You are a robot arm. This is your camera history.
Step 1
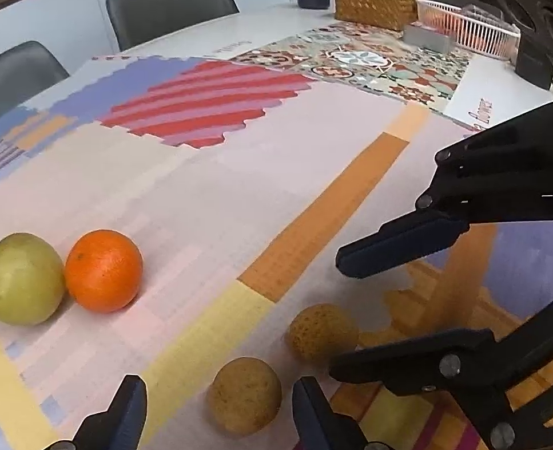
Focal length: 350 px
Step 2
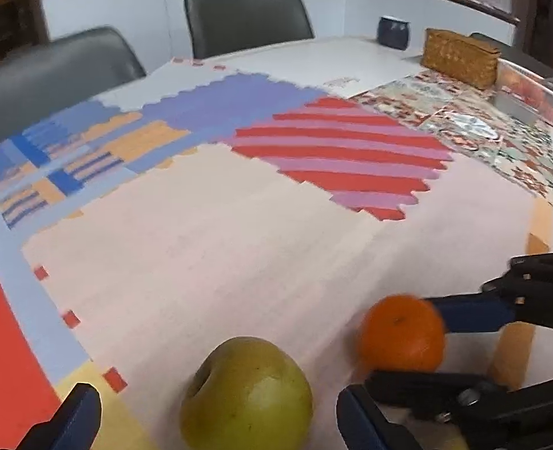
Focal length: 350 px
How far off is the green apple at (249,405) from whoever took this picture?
Approximately 0.096 meters
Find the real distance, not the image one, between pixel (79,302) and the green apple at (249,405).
Approximately 0.131 meters
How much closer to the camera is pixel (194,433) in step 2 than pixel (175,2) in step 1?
0.701 meters
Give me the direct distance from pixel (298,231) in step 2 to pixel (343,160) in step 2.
Approximately 0.109 meters
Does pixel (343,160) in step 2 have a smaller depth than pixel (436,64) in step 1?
Yep
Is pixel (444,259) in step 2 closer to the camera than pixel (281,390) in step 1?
Nope
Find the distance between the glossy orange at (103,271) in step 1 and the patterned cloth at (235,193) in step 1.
Approximately 0.106 meters
